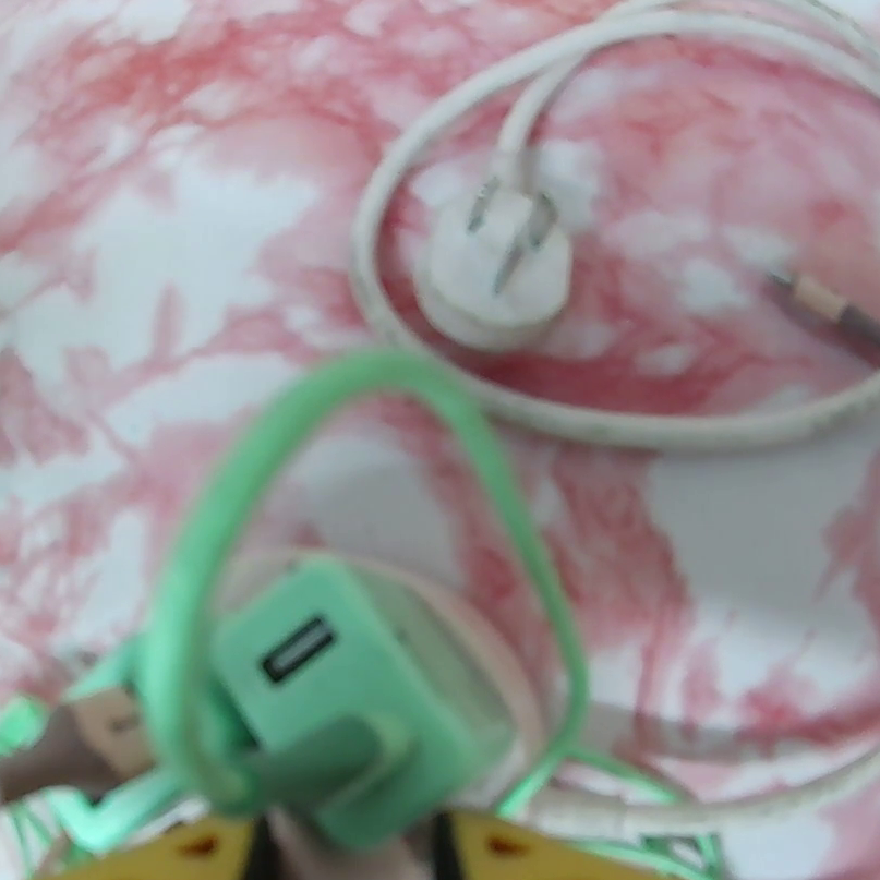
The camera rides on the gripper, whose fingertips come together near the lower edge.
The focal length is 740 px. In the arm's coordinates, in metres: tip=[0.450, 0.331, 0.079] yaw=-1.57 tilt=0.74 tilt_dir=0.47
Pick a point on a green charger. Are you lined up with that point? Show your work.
Green charger: at (356, 704)
Going straight down, the gripper lands at: (379, 848)
Error right in the image ≈ -0.003 m
Error up in the image ≈ 0.021 m
Image right, in the arm's axes = (cos(yaw), sin(yaw)) = (cos(-1.57), sin(-1.57)) = (0.001, -1.000)
Image up, in the arm's axes = (-sin(yaw), cos(yaw)) = (1.000, 0.001)
Move = error right × image right + error up × image up = -0.003 × (0.001, -1.000) + 0.021 × (1.000, 0.001) = (0.021, 0.003) m
Goal = tip + move = (0.450, 0.331) + (0.021, 0.003) = (0.471, 0.334) m
Length of the move = √(0.021² + 0.003²) = 0.021 m
Lined up (within 0.02 m)? 0.021 ≥ 0.02, so no
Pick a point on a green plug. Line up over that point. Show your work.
Green plug: at (374, 746)
Going straight down, the gripper lands at: (379, 848)
Error right in the image ≈ 0.001 m
Error up in the image ≈ 0.016 m
Image right, in the arm's axes = (cos(yaw), sin(yaw)) = (cos(-1.57), sin(-1.57)) = (0.001, -1.000)
Image up, in the arm's axes = (-sin(yaw), cos(yaw)) = (1.000, 0.001)
Move = error right × image right + error up × image up = 0.001 × (0.001, -1.000) + 0.016 × (1.000, 0.001) = (0.016, -0.001) m
Goal = tip + move = (0.450, 0.331) + (0.016, -0.001) = (0.466, 0.330) m
Length of the move = √(0.016² + (-0.001)²) = 0.016 m
Lined up to begin with (within 0.02 m)? 0.016 < 0.02, so yes
